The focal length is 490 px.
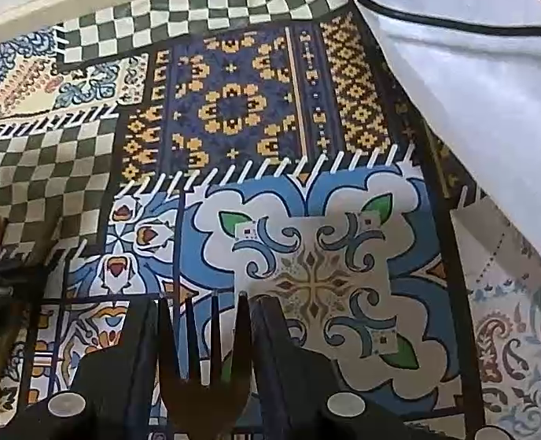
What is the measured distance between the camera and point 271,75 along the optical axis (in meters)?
0.300

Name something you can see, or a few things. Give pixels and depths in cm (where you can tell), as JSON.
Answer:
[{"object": "patchwork-patterned cloth", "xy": [236, 115], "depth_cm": 29.0}, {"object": "fork", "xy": [204, 382]}, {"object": "white cloth", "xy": [527, 162]}]

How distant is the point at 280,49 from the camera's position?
1.022 feet

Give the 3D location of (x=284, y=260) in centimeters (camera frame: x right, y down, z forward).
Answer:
(0.7, 2.0, 23.7)

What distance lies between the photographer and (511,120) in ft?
0.803

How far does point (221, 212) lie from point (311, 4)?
0.174m

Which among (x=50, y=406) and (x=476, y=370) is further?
(x=476, y=370)

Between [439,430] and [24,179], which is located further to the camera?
[24,179]

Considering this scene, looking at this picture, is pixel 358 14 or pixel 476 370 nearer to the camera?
pixel 476 370

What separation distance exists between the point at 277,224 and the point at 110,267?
0.301ft

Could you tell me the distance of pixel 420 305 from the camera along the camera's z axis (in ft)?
0.712

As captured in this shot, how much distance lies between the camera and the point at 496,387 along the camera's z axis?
19.1cm

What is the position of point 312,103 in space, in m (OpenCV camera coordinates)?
(0.026, -0.069, 0.285)

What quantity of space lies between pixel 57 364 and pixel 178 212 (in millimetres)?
105

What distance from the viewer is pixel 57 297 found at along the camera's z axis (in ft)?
0.813

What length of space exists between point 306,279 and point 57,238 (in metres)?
0.148

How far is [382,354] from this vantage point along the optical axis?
0.685 feet

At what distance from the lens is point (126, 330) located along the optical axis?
104 millimetres
